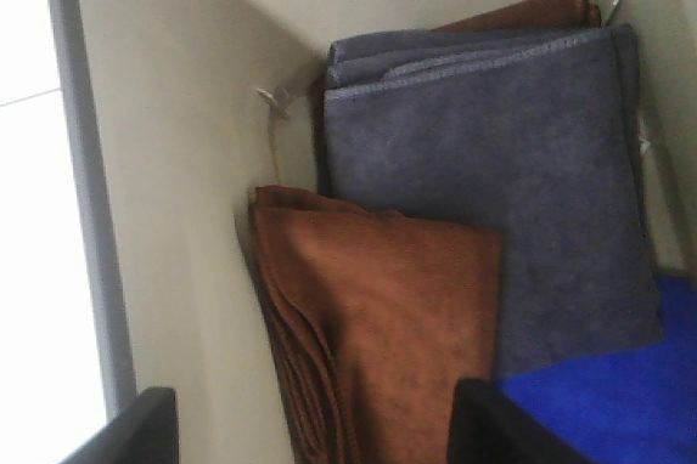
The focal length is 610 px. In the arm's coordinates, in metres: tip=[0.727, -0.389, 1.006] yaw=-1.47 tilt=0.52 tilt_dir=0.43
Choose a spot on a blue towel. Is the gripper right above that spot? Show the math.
Blue towel: at (599, 439)
Spot straight below the gripper: (366, 381)
Error right in the picture: about 0.118 m
Error up in the picture: about -0.029 m
Picture right, in the arm's axes = (cos(yaw), sin(yaw)) = (cos(-1.47), sin(-1.47)) = (0.101, -0.995)
Picture up, in the arm's axes = (-sin(yaw), cos(yaw)) = (0.995, 0.101)
Move = error right * picture right + error up * picture up = 0.118 * (0.101, -0.995) + (-0.029) * (0.995, 0.101) = (-0.017, -0.120) m
Goal = tip + move = (0.727, -0.389) + (-0.017, -0.120) = (0.710, -0.509) m
Distance to move = sqrt((-0.017)^2 + (-0.120)^2) = 0.121 m
Lined up (within 0.02 m)? 0.121 >= 0.02, so no
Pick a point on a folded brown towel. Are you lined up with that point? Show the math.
Folded brown towel: at (387, 358)
Spot straight below the gripper: (366, 381)
Error right in the picture: about 0.011 m
Error up in the picture: about 0.012 m
Picture right, in the arm's axes = (cos(yaw), sin(yaw)) = (cos(-1.47), sin(-1.47)) = (0.101, -0.995)
Picture up, in the arm's axes = (-sin(yaw), cos(yaw)) = (0.995, 0.101)
Move = error right * picture right + error up * picture up = 0.011 * (0.101, -0.995) + 0.012 * (0.995, 0.101) = (0.013, -0.010) m
Goal = tip + move = (0.727, -0.389) + (0.013, -0.010) = (0.740, -0.399) m
Distance to move = sqrt(0.013^2 + (-0.010)^2) = 0.016 m
Lined up (within 0.02 m)? 0.016 < 0.02, so yes
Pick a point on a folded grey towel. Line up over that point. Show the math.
Folded grey towel: at (490, 159)
Spot straight below the gripper: (366, 381)
Error right in the picture: about 0.066 m
Error up in the picture: about 0.118 m
Picture right, in the arm's axes = (cos(yaw), sin(yaw)) = (cos(-1.47), sin(-1.47)) = (0.101, -0.995)
Picture up, in the arm's axes = (-sin(yaw), cos(yaw)) = (0.995, 0.101)
Move = error right * picture right + error up * picture up = 0.066 * (0.101, -0.995) + 0.118 * (0.995, 0.101) = (0.124, -0.054) m
Goal = tip + move = (0.727, -0.389) + (0.124, -0.054) = (0.851, -0.443) m
Distance to move = sqrt(0.124^2 + (-0.054)^2) = 0.135 m
Already lined up (within 0.02 m)? 0.135 >= 0.02, so no
